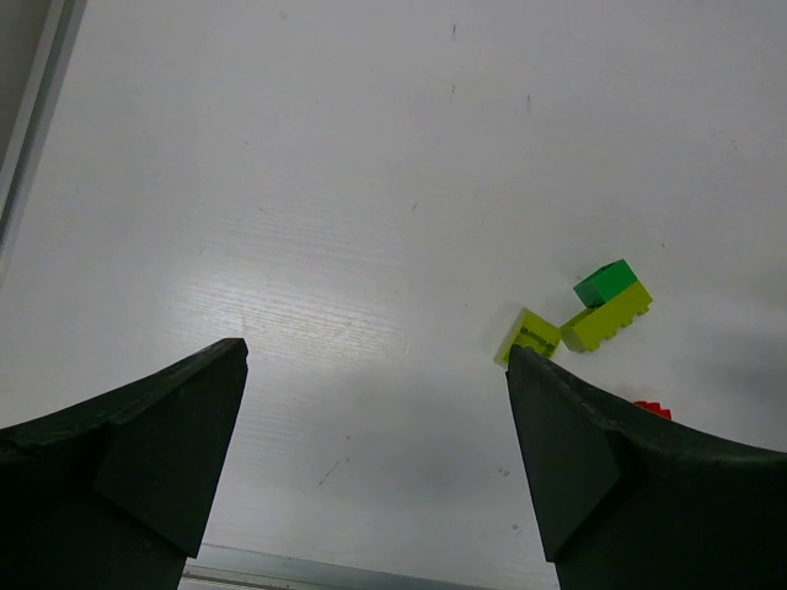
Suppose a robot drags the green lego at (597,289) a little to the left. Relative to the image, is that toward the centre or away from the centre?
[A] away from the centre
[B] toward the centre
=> B
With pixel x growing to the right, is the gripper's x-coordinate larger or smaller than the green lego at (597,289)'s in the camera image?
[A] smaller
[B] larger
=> A
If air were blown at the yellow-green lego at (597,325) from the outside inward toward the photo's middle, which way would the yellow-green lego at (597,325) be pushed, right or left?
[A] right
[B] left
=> B
